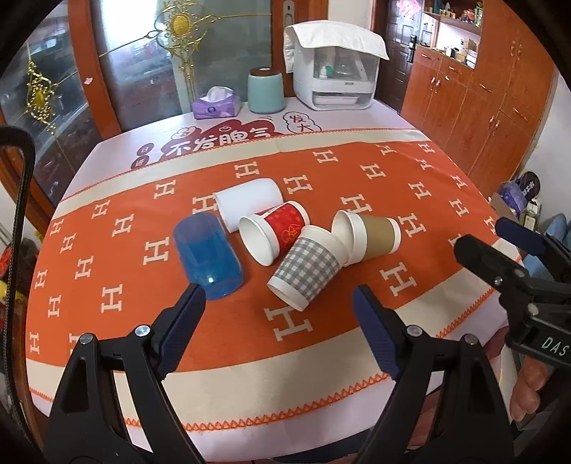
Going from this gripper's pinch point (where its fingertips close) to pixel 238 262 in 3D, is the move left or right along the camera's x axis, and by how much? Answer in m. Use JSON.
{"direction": "left", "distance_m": 0.052}

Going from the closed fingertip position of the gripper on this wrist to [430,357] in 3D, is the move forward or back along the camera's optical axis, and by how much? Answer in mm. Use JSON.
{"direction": "back", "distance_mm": 75}

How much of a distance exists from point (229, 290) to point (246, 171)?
0.256 meters

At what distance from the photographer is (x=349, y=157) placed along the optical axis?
47.0 centimetres

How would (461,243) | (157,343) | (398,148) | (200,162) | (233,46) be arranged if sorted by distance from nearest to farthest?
1. (157,343)
2. (461,243)
3. (200,162)
4. (398,148)
5. (233,46)

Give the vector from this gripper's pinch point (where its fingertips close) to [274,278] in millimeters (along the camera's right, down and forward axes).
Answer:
(-6, 27, 116)

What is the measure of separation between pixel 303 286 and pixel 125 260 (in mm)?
298

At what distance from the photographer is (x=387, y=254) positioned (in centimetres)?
31.6

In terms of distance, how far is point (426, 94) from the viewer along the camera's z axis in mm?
1543

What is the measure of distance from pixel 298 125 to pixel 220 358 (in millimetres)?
568

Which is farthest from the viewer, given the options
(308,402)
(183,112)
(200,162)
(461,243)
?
(183,112)

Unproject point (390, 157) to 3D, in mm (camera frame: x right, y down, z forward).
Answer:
(275, -166, 477)

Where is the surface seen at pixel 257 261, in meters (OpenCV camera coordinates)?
(-0.031, 0.053, 0.311)

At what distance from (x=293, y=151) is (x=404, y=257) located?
326mm

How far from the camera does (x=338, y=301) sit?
0.273m

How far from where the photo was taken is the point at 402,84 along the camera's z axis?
223.8 centimetres

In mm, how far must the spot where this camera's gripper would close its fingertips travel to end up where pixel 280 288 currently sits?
109

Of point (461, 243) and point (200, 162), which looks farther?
point (200, 162)

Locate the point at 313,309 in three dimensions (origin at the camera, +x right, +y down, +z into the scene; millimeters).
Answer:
(44, 111, 268)

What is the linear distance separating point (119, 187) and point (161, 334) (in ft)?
1.644

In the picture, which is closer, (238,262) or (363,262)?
(238,262)

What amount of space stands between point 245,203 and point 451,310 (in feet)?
1.201

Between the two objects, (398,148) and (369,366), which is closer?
(369,366)

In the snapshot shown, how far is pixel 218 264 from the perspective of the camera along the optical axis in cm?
25.2

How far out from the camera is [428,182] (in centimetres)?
42.7

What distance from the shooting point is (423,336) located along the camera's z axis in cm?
6.7

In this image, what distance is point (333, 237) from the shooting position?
0.251 metres
